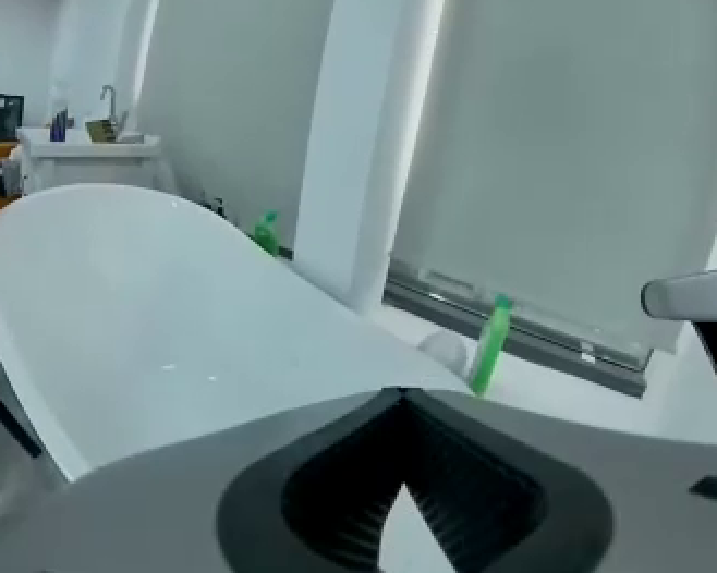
Operator: From this vantage point, how far off is the surface at x=140, y=175?
Robot: 117.6cm.
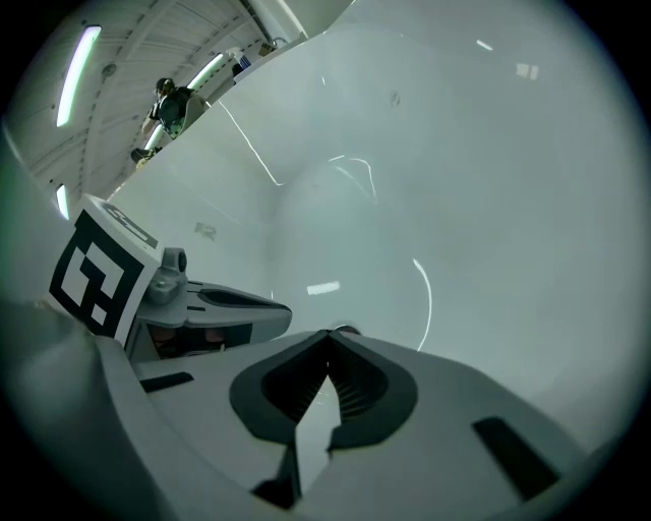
Operator: From this vantage point, how far off is the surface at x=334, y=288?
Robot: 30.9cm.
